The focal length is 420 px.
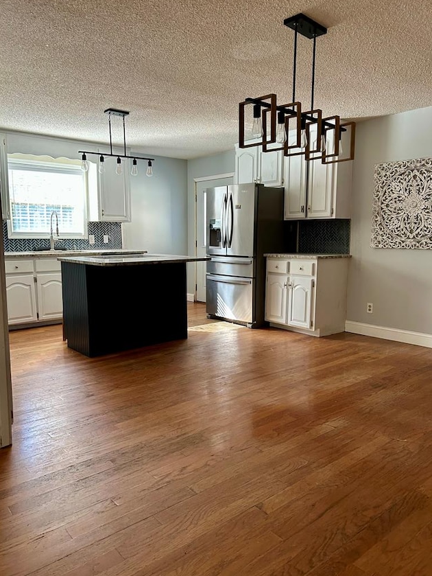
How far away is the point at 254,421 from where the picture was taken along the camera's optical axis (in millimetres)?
2576

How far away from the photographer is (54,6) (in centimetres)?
227

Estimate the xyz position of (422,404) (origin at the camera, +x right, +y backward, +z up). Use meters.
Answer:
(1.39, -2.83, -0.79)

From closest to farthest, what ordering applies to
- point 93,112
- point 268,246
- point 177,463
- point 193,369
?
1. point 177,463
2. point 193,369
3. point 93,112
4. point 268,246

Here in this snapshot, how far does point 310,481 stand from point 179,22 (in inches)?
101

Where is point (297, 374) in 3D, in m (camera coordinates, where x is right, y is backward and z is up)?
(0.67, -3.45, -0.71)

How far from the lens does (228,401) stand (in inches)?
113

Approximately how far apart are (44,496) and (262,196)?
3.92m

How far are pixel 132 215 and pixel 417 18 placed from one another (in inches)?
192

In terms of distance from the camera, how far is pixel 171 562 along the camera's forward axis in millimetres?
1468

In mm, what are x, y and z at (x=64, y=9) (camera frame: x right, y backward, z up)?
(-835, -2305, 1531)

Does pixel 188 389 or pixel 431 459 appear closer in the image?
pixel 431 459

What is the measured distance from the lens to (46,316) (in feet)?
17.1

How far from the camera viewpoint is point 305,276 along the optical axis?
466 centimetres

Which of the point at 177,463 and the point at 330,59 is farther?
the point at 330,59

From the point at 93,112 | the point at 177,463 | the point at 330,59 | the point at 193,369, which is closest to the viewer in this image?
the point at 177,463

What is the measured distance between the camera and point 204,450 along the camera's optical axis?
7.30ft

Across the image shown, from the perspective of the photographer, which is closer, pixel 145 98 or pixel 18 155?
pixel 145 98

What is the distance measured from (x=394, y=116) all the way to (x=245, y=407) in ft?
11.3

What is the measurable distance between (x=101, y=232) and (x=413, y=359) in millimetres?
4443

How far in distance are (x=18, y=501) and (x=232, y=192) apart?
13.4 ft

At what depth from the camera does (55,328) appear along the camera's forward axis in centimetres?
516

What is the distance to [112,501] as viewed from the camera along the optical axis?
1808 mm
